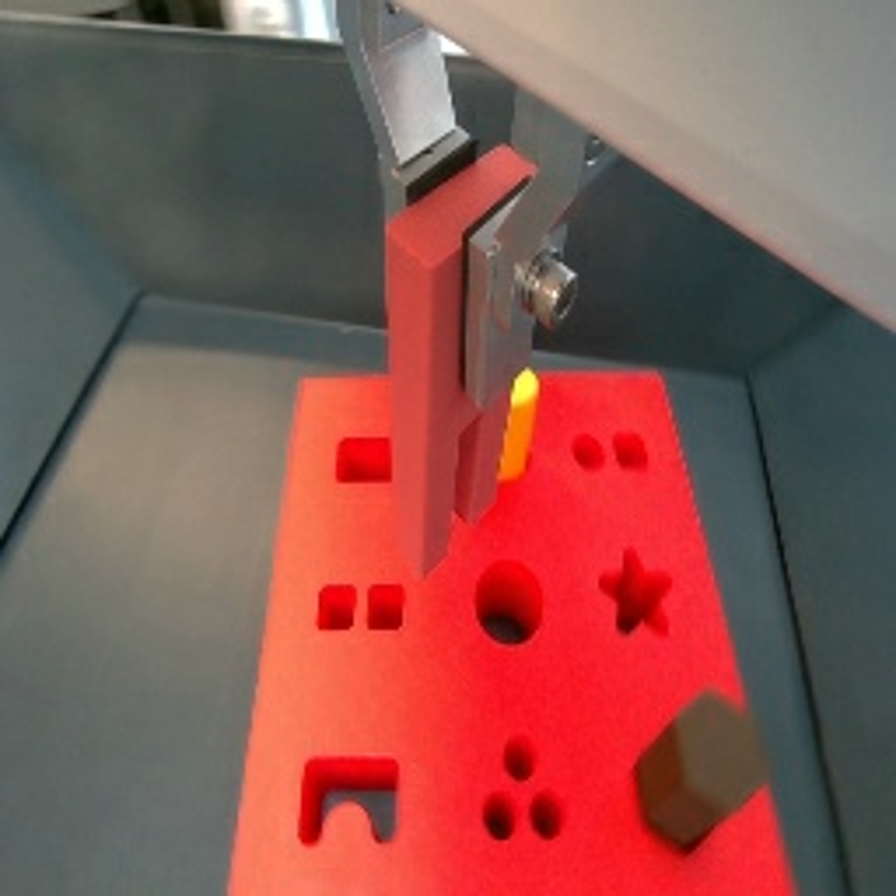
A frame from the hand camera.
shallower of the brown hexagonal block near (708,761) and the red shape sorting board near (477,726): the brown hexagonal block
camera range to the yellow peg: 276 mm
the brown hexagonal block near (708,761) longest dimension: 54 mm
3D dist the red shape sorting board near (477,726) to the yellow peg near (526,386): 124 mm
